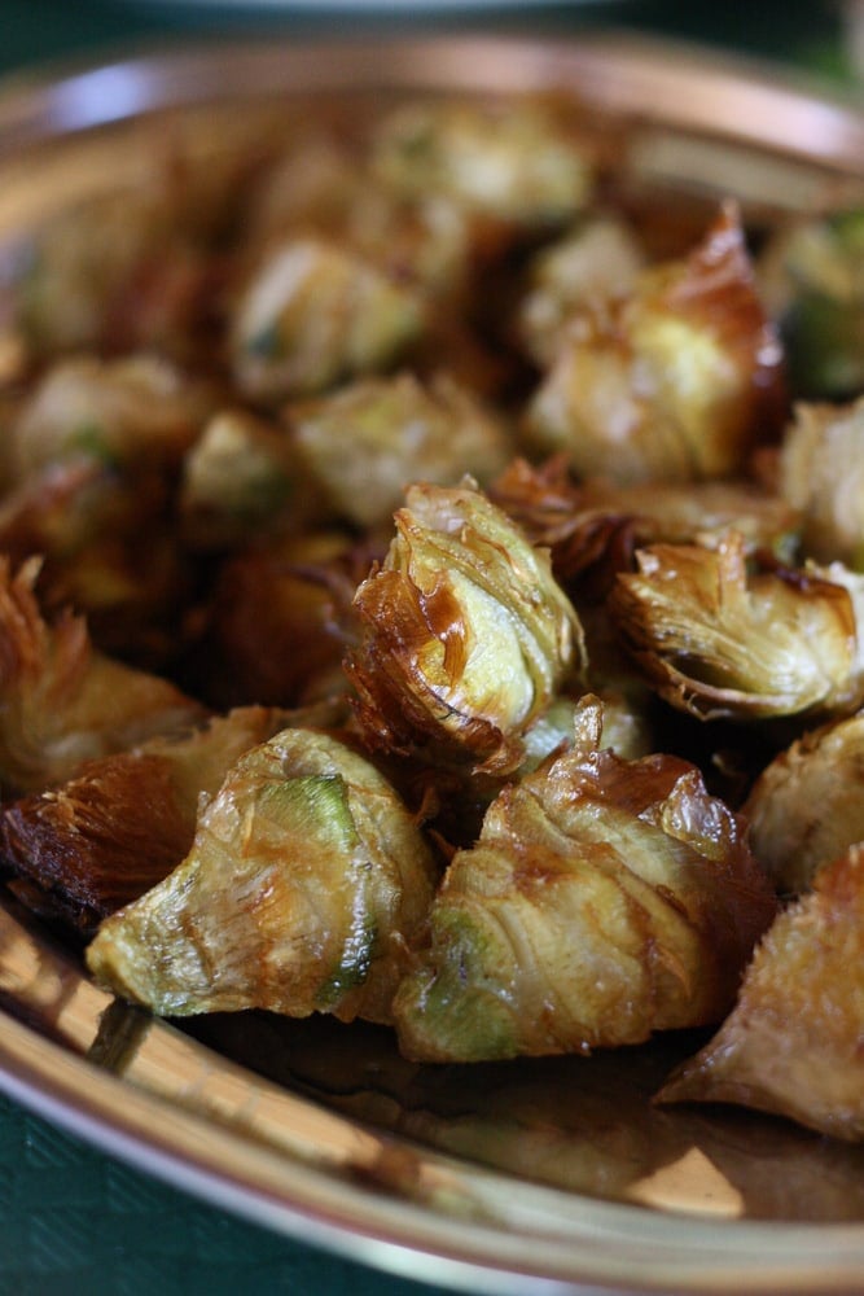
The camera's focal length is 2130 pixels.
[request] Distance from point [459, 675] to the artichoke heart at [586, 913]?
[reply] 28 millimetres
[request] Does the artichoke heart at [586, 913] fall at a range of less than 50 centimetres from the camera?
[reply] yes
